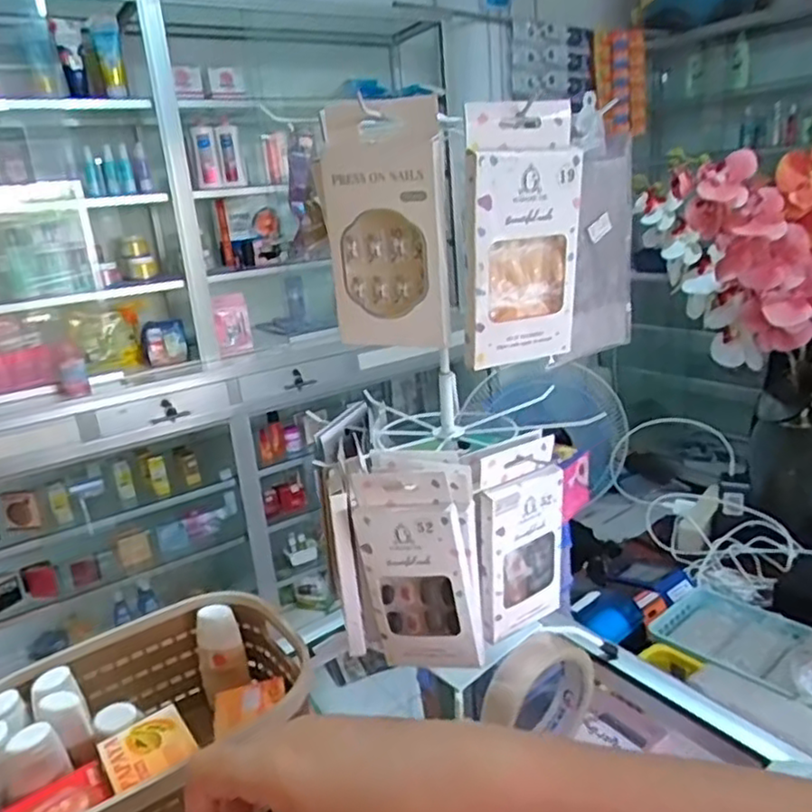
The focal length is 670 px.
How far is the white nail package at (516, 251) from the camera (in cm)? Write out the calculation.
Edge pixels: (523, 101), (525, 362)
Physical size ≈ 14.8 cm
Apparent size = √((525 - 523)² + (362 - 101)²) = 261 px
Depth = focal length × physical size / apparent size = 670 × 14.8 / 261 = 38.0 cm
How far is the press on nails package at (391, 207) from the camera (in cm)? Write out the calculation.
Edge pixels: (378, 100), (386, 347)
Physical size ≈ 14.5 cm
Apparent size = √((386 - 378)² + (347 - 100)²) = 247 px
Depth = focal length × physical size / apparent size = 670 × 14.5 / 247 = 39.3 cm
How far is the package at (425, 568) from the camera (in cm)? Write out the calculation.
Edge pixels: (407, 470), (425, 666)
Physical size ≈ 13.2 cm
Apparent size = √((425 - 407)² + (666 - 470)²) = 197 px
Depth = focal length × physical size / apparent size = 670 × 13.2 / 197 = 44.9 cm
